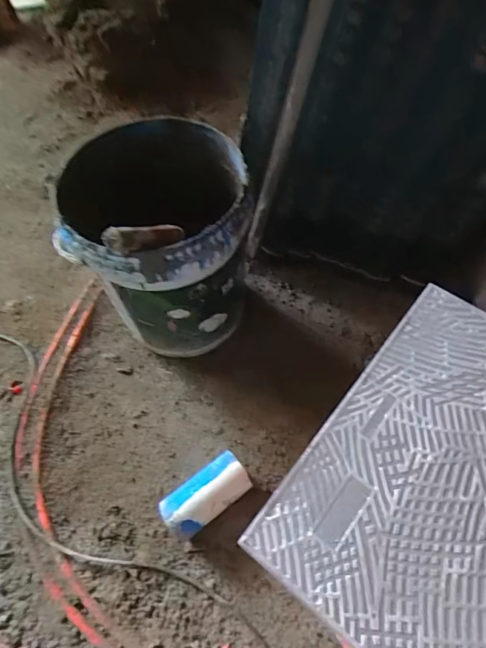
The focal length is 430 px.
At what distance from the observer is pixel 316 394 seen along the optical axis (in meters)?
0.887

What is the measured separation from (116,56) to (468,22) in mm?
935

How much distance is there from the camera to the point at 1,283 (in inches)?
38.66

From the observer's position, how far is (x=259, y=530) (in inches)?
16.99

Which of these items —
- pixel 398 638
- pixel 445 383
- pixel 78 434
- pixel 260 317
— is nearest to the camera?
pixel 398 638

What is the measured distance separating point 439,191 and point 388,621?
2.053ft

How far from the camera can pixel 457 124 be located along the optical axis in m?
0.617

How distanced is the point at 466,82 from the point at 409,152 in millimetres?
113

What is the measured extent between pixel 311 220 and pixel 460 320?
15.69 inches

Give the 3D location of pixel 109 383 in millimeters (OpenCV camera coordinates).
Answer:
(-274, 122, 881)

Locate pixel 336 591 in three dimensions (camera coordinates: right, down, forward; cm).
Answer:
(8.8, 25.1, 40.1)

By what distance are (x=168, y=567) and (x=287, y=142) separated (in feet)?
2.439

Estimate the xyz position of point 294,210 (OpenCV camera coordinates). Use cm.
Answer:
(10.3, -22.6, 85.2)

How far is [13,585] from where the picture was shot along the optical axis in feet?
2.301

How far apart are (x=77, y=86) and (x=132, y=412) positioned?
94.3 centimetres

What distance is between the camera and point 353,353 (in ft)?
3.040

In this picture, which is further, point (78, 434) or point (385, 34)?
point (78, 434)

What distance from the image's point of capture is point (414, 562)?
0.411m

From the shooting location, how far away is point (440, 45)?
1.785ft

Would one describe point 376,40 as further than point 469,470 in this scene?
Yes

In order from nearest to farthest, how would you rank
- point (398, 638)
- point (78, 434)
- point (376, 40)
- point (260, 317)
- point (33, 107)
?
1. point (398, 638)
2. point (376, 40)
3. point (78, 434)
4. point (260, 317)
5. point (33, 107)

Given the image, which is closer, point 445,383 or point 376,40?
point 445,383

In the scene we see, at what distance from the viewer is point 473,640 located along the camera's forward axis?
0.377 metres
